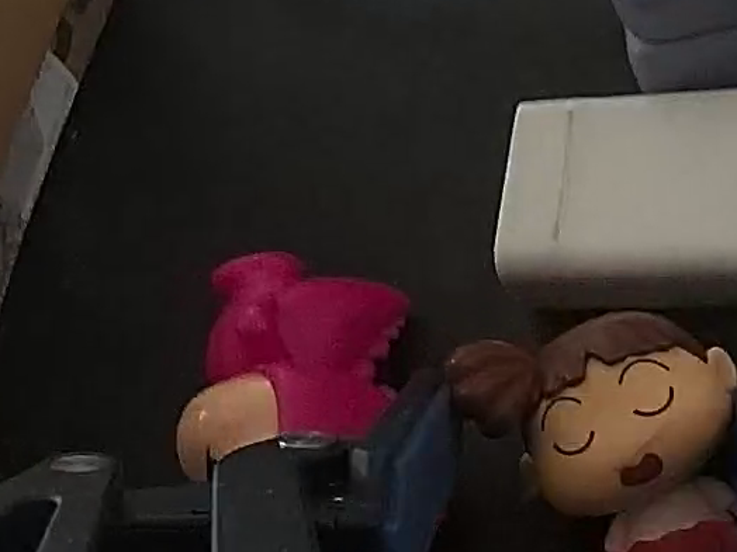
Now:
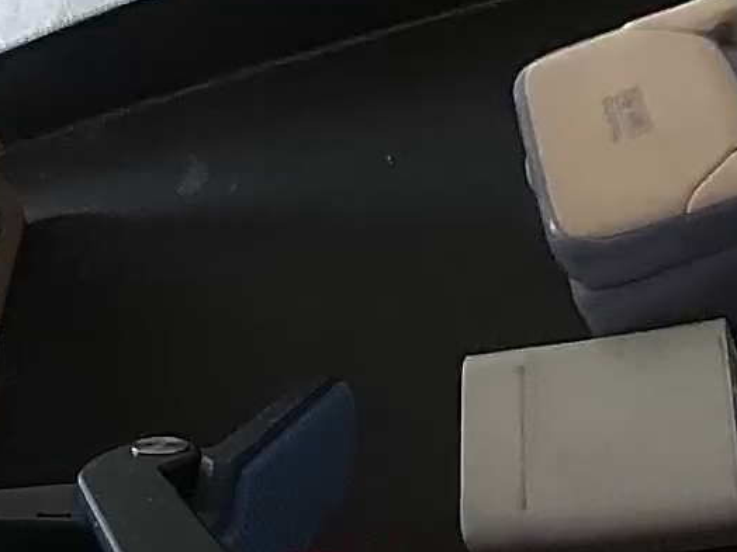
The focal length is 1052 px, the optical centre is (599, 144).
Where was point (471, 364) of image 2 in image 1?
[525, 109]
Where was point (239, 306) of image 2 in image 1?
[314, 67]
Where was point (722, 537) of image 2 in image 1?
out of view
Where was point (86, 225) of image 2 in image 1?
out of view
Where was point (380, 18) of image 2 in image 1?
out of view
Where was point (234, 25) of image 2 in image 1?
out of view
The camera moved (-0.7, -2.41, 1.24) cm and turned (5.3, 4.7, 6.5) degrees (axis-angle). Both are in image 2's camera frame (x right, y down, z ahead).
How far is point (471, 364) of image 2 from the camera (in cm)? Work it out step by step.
Match in image 1: (525, 109)
Lens distortion: small
Corrected for the turn = (525, 109) rotated by (-5.3, -4.7, -6.5) degrees = (440, 220)
Shift in y = 220 − 364 = -144 px
Pixels from centre = 220 − 144 = 76 px
Depth = (focal length × move down − pixels from centre × move ahead) ÷ shift = (1052 × (-2.41) − 76 × 1.24) ÷ (-144) = (-2535.32 − 94.24) ÷ (-144) = -2629.56 ÷ (-144) = 18.3 cm
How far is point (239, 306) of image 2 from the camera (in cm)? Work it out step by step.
Match in image 1: (314, 67)
Lens distortion: too large to triangulate
Estimated depth ≈ 22.7 cm
